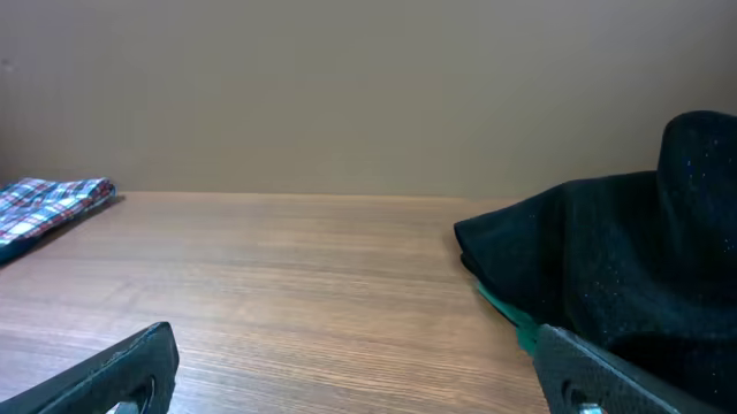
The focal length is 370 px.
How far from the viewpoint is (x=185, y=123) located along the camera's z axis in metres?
0.671

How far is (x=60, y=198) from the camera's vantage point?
67.4cm

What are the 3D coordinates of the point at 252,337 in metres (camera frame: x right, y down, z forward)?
(-0.109, 0.128, 0.362)

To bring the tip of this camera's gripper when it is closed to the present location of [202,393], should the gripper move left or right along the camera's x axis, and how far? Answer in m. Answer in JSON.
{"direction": "left", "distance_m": 0.135}

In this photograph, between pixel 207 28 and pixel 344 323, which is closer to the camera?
pixel 344 323

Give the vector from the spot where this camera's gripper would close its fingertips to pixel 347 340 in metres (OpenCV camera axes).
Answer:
(-0.016, 0.091, 0.253)

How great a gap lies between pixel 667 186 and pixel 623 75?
0.771ft

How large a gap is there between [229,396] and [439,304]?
0.211 meters

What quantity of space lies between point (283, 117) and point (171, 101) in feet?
0.705

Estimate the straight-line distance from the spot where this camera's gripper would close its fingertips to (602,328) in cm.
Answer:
20.7

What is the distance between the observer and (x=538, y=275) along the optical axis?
35.0 cm

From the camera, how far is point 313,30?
1.798ft

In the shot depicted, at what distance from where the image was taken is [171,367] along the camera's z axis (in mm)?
91

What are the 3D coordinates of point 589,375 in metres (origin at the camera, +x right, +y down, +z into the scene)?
(0.046, 0.034, 0.075)

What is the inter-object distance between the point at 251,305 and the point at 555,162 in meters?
0.469

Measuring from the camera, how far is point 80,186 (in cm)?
70.4

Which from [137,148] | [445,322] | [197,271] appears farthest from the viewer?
[137,148]

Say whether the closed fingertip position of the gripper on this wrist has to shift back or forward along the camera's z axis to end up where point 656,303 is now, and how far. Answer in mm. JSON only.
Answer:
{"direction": "forward", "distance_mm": 147}

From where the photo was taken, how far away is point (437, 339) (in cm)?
34.0

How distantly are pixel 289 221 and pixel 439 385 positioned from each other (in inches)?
14.14

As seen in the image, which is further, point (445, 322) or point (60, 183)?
point (60, 183)

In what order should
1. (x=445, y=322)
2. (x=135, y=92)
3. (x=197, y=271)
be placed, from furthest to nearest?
(x=135, y=92)
(x=197, y=271)
(x=445, y=322)

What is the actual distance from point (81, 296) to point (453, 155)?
0.536 m

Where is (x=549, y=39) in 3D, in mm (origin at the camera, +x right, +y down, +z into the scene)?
(243, -219, 487)

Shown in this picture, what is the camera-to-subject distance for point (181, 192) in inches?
29.24

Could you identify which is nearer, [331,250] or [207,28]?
[331,250]

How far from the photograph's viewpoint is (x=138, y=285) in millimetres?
457
